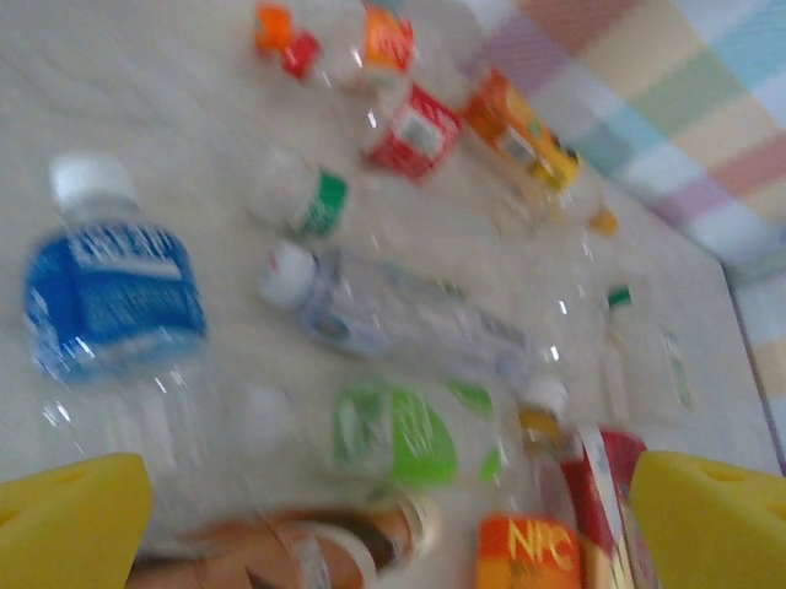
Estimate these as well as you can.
Look at the green-label bottle near column 405, row 435: is the blue-label bottle near column 111, row 295 to its left or its right in the photo? Left
As the frame is displayed, does the blue-label bottle near column 111, row 295 sit down or up from the green-label bottle near column 405, row 435? Up
Is the gripper's fingertip position past the blue-label bottle near column 111, row 295 after moving 7 cm forward? No
